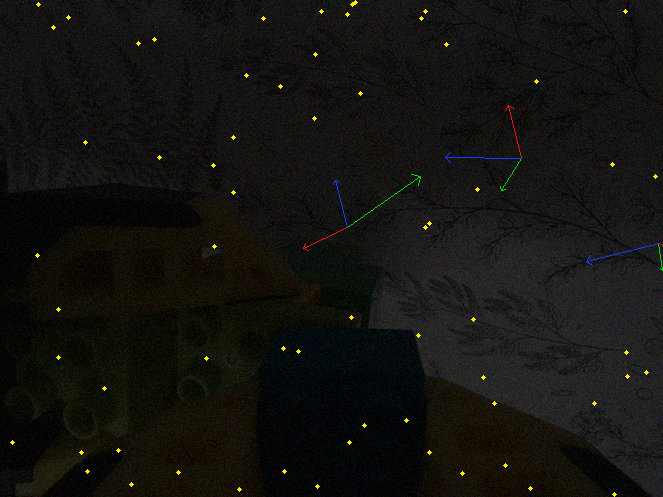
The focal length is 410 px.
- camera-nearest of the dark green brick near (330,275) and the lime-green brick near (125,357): The lime-green brick.
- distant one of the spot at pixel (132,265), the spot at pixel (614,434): The spot at pixel (614,434).
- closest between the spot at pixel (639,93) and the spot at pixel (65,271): The spot at pixel (65,271).
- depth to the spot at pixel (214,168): 212 millimeters.
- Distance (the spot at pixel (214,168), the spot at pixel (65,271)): 137 millimeters.
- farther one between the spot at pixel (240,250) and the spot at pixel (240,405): The spot at pixel (240,250).
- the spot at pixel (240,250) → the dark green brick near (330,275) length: 45 millimeters.
